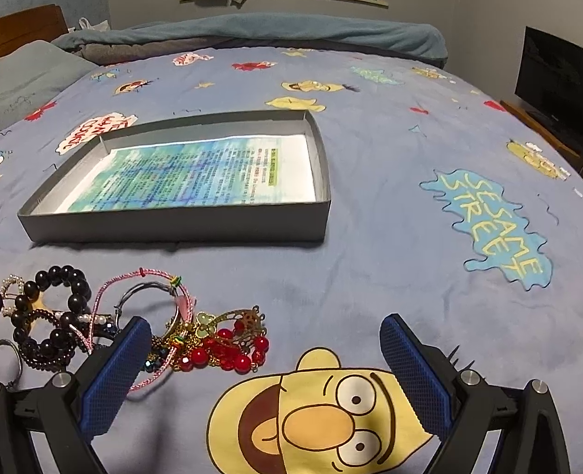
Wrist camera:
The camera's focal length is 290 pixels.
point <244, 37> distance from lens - 94 centimetres
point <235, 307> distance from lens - 16 centimetres
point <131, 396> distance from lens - 12 centimetres
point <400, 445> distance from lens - 11 centimetres
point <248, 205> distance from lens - 18 centimetres
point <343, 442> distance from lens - 12 centimetres
